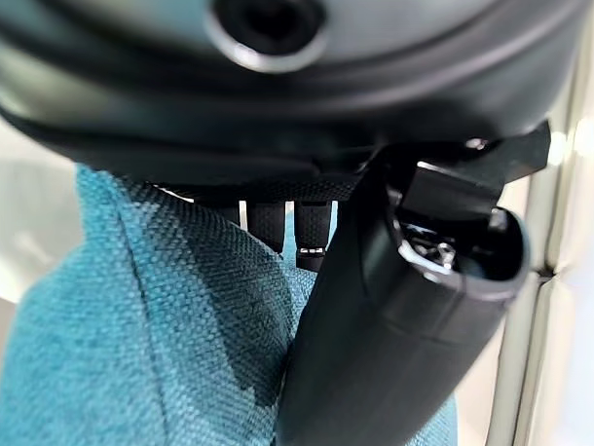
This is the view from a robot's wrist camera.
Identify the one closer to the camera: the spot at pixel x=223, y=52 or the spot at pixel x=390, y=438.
the spot at pixel x=223, y=52
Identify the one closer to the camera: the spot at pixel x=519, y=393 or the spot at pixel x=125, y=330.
the spot at pixel x=125, y=330
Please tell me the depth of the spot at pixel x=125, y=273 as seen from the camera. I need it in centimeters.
7.3 cm
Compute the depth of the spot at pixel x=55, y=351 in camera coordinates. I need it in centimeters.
6.9 cm
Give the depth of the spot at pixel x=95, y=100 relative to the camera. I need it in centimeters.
5.4 cm
